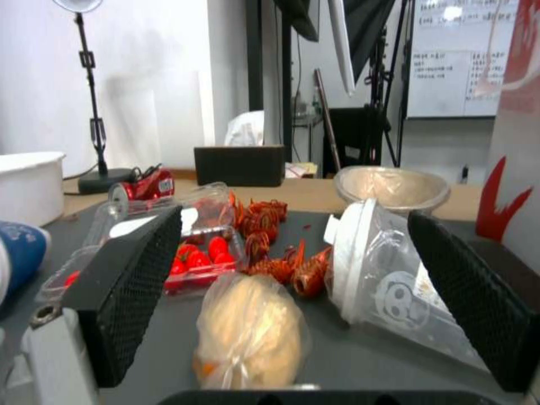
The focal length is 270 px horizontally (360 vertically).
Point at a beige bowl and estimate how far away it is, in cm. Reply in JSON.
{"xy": [402, 192], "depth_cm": 46.6}
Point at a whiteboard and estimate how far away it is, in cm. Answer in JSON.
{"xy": [450, 28], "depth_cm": 208.5}
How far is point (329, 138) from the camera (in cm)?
258.6
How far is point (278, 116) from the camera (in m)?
1.327
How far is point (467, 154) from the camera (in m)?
2.442
